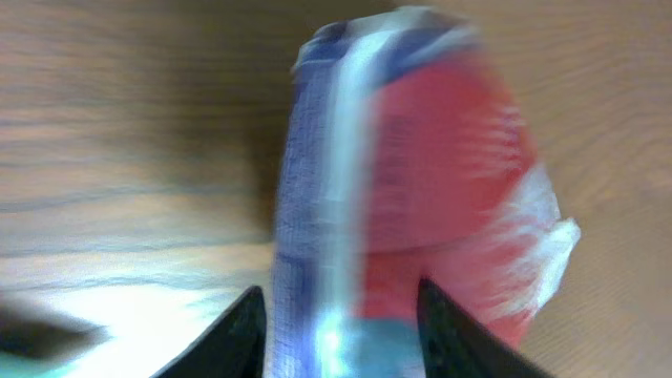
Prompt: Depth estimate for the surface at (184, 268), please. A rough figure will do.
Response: approximately 16 cm

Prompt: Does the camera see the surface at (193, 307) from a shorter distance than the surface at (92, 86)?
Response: nope

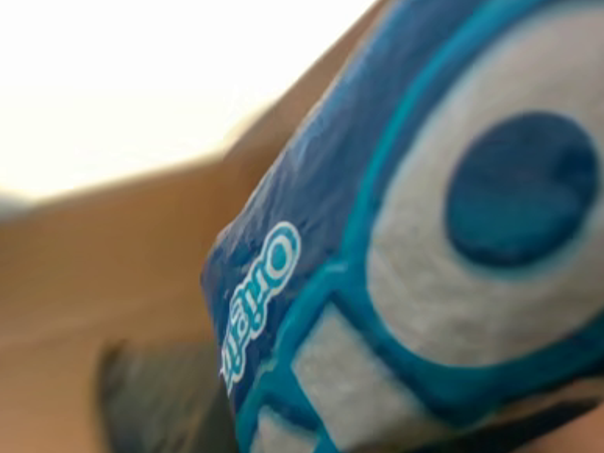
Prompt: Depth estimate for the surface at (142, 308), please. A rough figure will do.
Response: approximately 93 cm

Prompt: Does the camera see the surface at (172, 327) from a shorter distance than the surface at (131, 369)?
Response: nope

